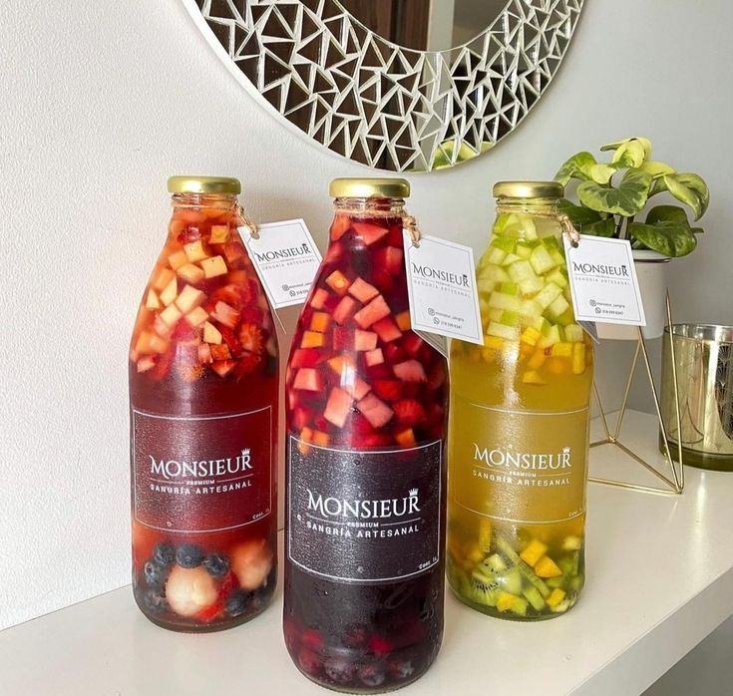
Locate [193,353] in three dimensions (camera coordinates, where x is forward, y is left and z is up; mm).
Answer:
(596, 135, -4)

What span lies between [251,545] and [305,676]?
0.39 feet

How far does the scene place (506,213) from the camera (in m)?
0.67

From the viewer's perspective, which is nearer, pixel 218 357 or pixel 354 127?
pixel 218 357

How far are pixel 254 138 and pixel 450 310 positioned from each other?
29 cm

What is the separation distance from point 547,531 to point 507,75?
58cm

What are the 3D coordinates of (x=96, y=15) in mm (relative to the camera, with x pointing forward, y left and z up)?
(616, 219, 269)

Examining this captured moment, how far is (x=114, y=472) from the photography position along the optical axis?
26.7 inches

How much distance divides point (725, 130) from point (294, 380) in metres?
1.23

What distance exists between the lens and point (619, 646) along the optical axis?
0.63 metres

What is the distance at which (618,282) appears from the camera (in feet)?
2.14

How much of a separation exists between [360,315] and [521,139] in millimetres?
561

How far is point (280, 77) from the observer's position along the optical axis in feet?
2.39

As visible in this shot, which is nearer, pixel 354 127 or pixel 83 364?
pixel 83 364

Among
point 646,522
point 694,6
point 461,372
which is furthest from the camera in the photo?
point 694,6

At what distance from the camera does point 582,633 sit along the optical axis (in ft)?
2.13

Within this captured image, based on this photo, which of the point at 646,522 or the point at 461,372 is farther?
the point at 646,522

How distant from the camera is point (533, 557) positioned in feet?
2.16

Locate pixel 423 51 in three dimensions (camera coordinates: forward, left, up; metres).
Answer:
(0.85, -0.06, 0.33)

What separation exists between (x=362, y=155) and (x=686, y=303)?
88 cm

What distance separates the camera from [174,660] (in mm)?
593

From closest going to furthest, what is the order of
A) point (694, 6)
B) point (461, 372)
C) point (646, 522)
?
point (461, 372), point (646, 522), point (694, 6)

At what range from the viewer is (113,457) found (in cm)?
67
